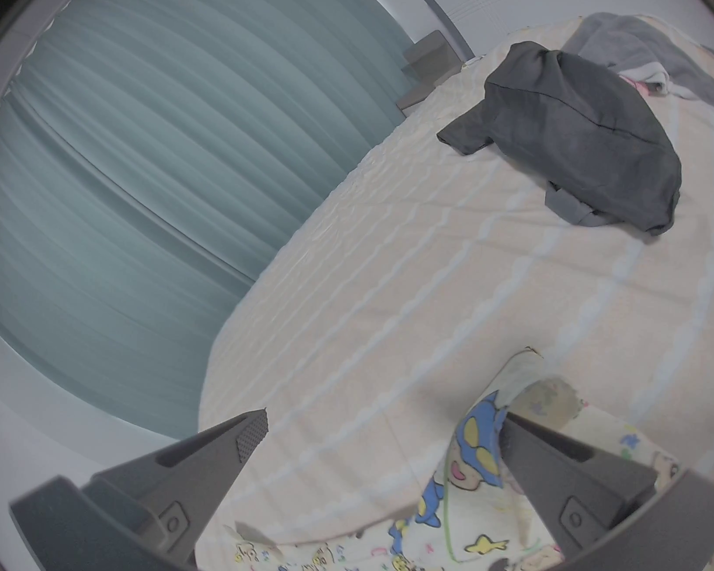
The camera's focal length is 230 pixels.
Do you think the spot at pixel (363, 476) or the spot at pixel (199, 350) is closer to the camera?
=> The spot at pixel (363, 476).
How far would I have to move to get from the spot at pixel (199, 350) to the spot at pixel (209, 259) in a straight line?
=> 61.3 cm.
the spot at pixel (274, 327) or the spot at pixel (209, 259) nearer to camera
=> The spot at pixel (274, 327).
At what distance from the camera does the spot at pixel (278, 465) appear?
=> 26.6 cm.
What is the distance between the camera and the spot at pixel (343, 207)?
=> 67.3 cm.
